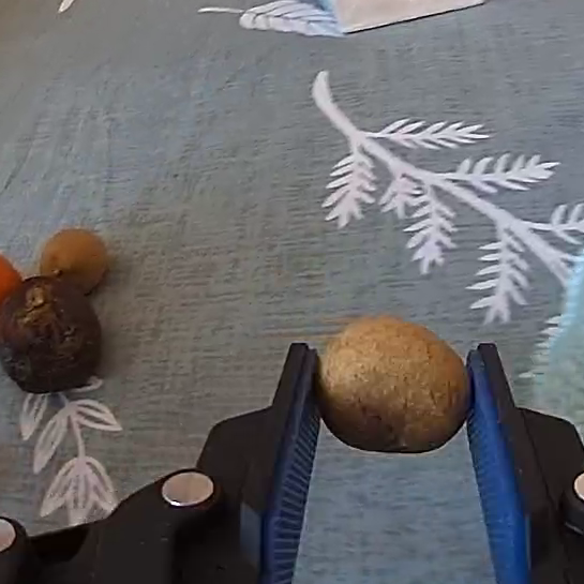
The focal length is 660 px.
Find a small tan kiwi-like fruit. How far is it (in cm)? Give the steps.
Pixel: (391, 386)
Endpoints: (317, 381), (468, 387)
Apparent span = √((468 − 317)² + (387 − 381)²) = 151 px
Actual span ≈ 2.6 cm
Depth = focal length × actual span / apparent span = 660 × 2.6 / 151 = 11.4 cm
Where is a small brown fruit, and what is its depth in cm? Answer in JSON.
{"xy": [46, 323], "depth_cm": 19.8}
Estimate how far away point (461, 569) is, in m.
0.156
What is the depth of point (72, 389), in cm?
20.7
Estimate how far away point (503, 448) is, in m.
0.089
